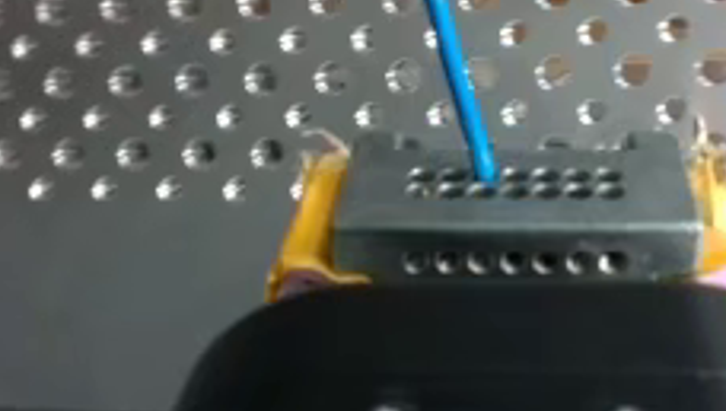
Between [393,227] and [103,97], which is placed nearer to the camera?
[393,227]

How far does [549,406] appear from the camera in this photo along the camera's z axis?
0.255 ft

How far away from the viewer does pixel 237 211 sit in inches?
10.85

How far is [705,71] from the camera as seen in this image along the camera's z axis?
0.764 feet

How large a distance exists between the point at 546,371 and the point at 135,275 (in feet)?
0.731

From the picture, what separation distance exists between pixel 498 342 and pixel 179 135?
0.203 metres

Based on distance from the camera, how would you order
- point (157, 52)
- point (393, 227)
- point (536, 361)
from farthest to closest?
point (157, 52) > point (393, 227) > point (536, 361)

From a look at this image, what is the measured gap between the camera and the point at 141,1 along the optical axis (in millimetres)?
273

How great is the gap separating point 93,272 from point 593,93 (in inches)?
6.09

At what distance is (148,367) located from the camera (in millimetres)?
293

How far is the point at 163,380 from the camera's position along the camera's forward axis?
11.52 inches

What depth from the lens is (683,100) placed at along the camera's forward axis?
0.235m

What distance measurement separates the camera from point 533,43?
24.2 cm

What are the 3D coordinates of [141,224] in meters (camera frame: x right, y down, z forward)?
(-0.063, 0.006, 0.285)

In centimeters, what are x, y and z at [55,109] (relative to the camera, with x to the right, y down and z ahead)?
(-8.6, -2.7, 28.7)

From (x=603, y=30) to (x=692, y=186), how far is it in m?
0.128

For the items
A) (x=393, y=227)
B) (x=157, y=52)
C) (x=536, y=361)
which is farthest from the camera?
(x=157, y=52)

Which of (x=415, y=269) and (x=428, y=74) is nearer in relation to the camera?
(x=415, y=269)

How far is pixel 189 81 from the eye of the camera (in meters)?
0.275

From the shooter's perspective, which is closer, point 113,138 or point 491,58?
point 491,58

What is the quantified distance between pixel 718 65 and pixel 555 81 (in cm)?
4.1

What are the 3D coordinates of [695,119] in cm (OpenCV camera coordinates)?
(8.4, -2.2, 23.3)

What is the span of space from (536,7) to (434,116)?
39mm
